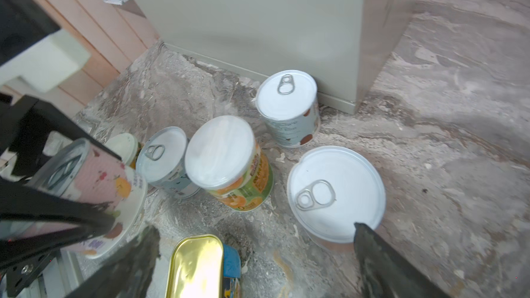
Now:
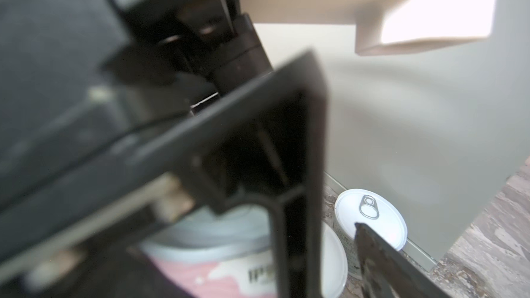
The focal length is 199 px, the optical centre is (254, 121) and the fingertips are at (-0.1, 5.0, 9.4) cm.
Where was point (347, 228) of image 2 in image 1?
[266, 112]
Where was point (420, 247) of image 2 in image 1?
[341, 97]
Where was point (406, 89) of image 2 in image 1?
out of view
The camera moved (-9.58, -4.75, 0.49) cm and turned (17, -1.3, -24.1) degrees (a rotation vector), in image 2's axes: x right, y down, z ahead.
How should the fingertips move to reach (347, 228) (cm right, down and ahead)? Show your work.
Same point in image 1: (266, 112)
Lens distortion: small
Without the rotation = (266, 112) rotated by (-17, 1.3, 24.1) degrees = (261, 177)
Parallax in x = 261 - 347 = -86 px
Pixels from centre = 261 - 254 = 7 px
Depth = (focal length × move right - pixels from centre × move ahead) / parallax = (199 × (-9.58) - 7 × 0.49) / (-86) = (-1906.42 - 3.43) / (-86) = -1909.85 / (-86) = 22.2 cm
Right of the camera ≈ 10.4 cm
Down from the camera ≈ 11.2 cm
From the fingertips = (right, down, depth) - fingertips = (10.4, 11.2, 22.2) - (-0.1, 5.0, 9.4) = (10.5, 6.2, 12.8) cm
Between the fingers? no
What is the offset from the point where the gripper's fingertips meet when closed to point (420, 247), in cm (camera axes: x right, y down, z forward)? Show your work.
Same point in image 1: (341, 97)
Lens distortion: small
Without the rotation = (341, 97) rotated by (-17, 1.3, 24.1) degrees = (339, 196)
Parallax in x = 339 - 420 = -81 px
Pixels from centre = 339 - 254 = 85 px
Depth = (focal length × move right - pixels from centre × move ahead) / parallax = (199 × (-9.58) - 85 × 0.49) / (-81) = (-1906.42 - 41.65) / (-81) = -1948.07 / (-81) = 24.1 cm
Right of the camera ≈ 20.3 cm
Down from the camera ≈ 14.3 cm
From the fingertips = (right, down, depth) - fingertips = (20.3, 14.3, 24.1) - (-0.1, 5.0, 9.4) = (20.4, 9.3, 14.7) cm
Between the fingers? no
